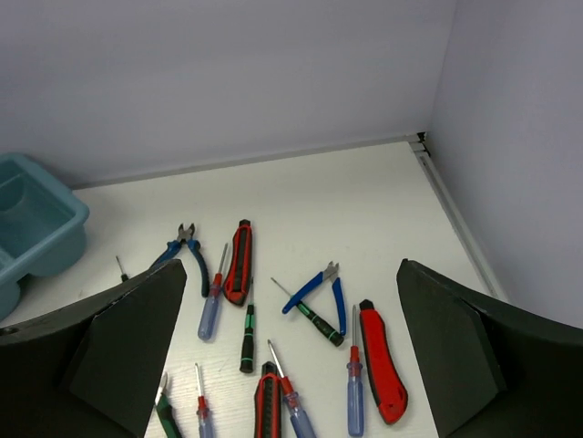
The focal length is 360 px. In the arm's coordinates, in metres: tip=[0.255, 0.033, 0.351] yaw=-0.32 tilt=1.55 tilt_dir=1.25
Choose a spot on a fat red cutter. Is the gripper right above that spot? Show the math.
Fat red cutter: at (240, 260)
Where the gripper would land: (319, 427)
Offset right in the image ~ -0.111 m
Offset up in the image ~ 0.230 m
Image right, in the arm's axes = (cos(yaw), sin(yaw)) = (cos(-0.32), sin(-0.32)) = (0.949, -0.315)
Image up, in the arm's axes = (-sin(yaw), cos(yaw)) = (0.315, 0.949)
Move = offset right * image right + offset up * image up = -0.111 * (0.949, -0.315) + 0.230 * (0.315, 0.949) = (-0.033, 0.253) m
Target = tip + move = (0.255, 0.033) + (-0.033, 0.253) = (0.222, 0.286) m
Length of the move = sqrt((-0.033)**2 + 0.253**2) = 0.255 m
Lined up (within 0.02 m)? 0.255 >= 0.02, so no
